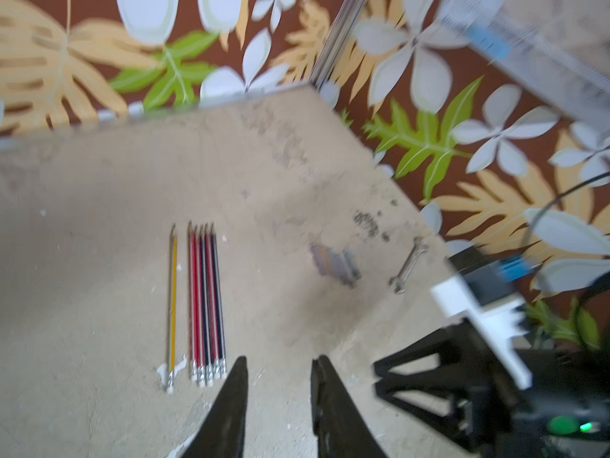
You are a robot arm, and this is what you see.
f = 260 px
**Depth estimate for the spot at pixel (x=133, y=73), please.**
~364 mm.

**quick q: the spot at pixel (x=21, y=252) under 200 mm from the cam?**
No.

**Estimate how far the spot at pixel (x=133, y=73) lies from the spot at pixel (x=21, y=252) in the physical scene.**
~274 mm.

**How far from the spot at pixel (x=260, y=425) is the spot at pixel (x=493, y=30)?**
~558 mm.

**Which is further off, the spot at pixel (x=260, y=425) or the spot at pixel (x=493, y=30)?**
The spot at pixel (x=493, y=30).

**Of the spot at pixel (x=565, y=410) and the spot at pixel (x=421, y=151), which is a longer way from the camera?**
The spot at pixel (x=421, y=151).

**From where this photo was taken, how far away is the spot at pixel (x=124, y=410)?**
~236 mm.

